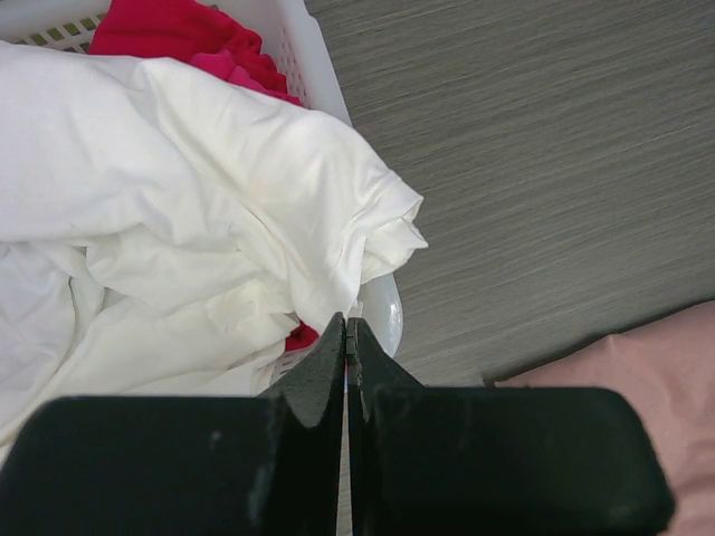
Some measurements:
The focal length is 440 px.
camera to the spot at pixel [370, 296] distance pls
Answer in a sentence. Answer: Looking through the camera, the spot at pixel [370, 296] is about 22.8 cm away.
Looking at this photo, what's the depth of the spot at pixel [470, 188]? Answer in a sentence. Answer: The spot at pixel [470, 188] is at a depth of 34.1 cm.
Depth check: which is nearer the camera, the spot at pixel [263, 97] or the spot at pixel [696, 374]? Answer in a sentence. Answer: The spot at pixel [263, 97] and the spot at pixel [696, 374] differ in depth, and the closer of them is the spot at pixel [263, 97].
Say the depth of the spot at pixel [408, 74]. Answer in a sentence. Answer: The distance between the lens and the spot at pixel [408, 74] is 35.1 cm.
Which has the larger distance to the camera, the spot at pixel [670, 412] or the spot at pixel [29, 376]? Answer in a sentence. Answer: Of the spot at pixel [670, 412] and the spot at pixel [29, 376], the camera is farther from the spot at pixel [670, 412].
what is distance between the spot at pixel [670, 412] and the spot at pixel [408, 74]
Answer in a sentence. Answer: Between the spot at pixel [670, 412] and the spot at pixel [408, 74], the distance is 31.6 cm.
